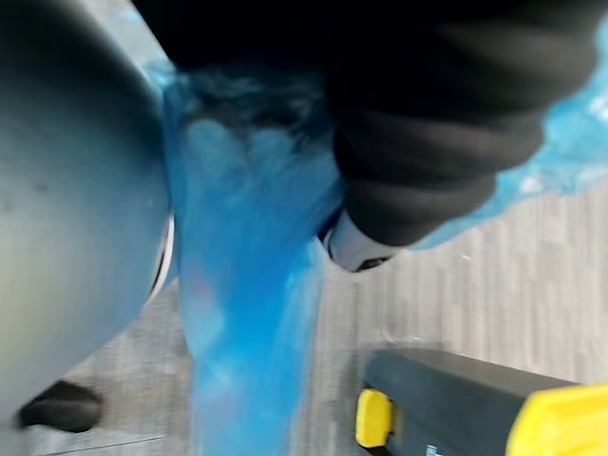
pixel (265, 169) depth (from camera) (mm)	108
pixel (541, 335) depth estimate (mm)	1139
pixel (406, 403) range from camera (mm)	575
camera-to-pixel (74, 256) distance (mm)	81
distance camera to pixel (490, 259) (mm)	1023
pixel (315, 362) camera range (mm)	685
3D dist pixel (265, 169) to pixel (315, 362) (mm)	663
